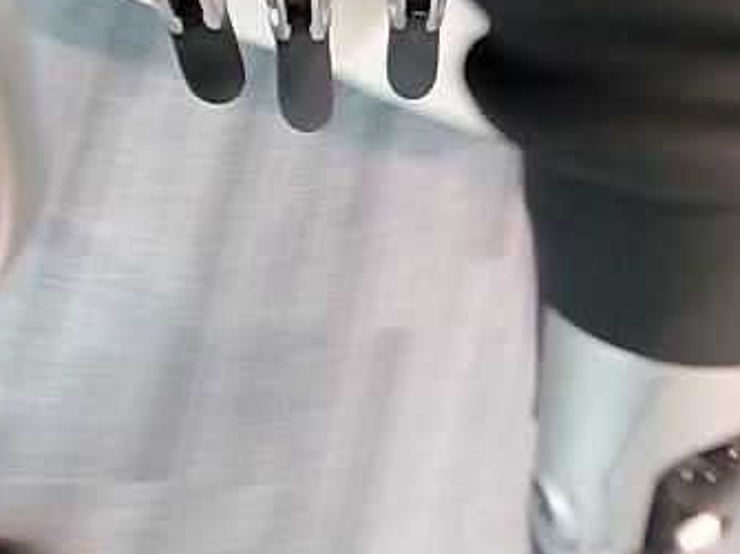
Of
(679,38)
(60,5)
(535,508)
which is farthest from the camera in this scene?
(60,5)

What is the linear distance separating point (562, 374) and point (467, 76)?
0.034m

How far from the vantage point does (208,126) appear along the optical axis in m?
0.576

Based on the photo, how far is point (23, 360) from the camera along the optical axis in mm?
522

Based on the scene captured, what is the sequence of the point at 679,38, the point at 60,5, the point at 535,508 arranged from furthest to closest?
the point at 60,5
the point at 535,508
the point at 679,38

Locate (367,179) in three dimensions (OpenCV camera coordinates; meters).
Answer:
(-0.002, -0.095, 0.642)

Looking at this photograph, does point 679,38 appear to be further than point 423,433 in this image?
No

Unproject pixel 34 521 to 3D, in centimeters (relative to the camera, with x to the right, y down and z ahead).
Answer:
(-25.3, 18.4, 53.6)

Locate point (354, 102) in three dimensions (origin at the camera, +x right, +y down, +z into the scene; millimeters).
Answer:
(-15, -168, 631)

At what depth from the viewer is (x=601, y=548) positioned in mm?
81

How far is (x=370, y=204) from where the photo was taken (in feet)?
2.114

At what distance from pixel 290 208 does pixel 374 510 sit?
0.298 meters

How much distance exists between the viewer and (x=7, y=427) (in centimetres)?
52.0

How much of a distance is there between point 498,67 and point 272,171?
0.553 m

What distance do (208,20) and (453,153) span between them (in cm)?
54.9

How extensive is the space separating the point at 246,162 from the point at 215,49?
43.6 centimetres

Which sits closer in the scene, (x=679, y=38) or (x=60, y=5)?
(x=679, y=38)

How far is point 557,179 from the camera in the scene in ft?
0.200

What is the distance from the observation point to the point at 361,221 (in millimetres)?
640

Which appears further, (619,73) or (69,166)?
(69,166)

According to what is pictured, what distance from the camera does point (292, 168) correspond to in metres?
0.609

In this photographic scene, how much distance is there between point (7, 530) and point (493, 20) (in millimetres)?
586

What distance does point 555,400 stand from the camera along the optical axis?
7.6cm
